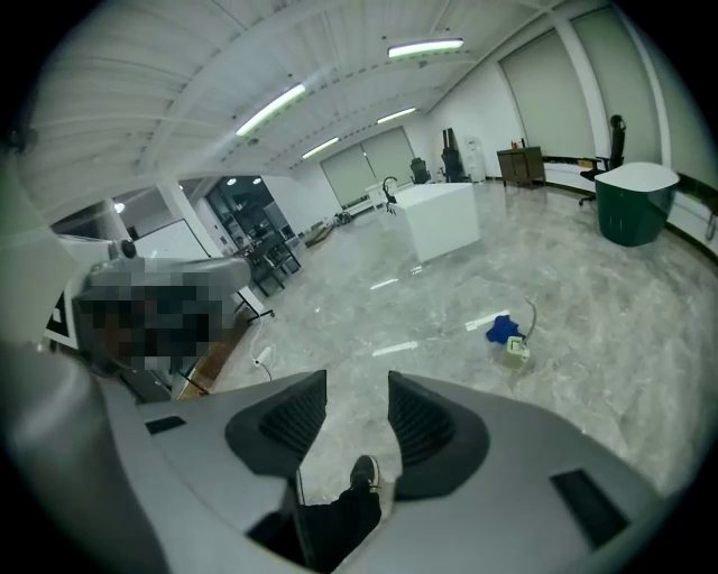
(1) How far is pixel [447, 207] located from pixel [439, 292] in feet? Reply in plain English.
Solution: Around 2.6ft, point to point.
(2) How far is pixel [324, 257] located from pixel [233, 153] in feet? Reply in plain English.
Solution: Around 9.5ft, point to point.
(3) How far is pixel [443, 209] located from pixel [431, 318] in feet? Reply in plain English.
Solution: Around 3.3ft, point to point.
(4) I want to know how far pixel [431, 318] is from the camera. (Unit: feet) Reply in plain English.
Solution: The depth is 3.5ft.
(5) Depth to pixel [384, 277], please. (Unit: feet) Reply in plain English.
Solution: About 5.7ft.
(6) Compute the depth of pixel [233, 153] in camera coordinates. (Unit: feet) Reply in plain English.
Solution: Close to 7.7ft.
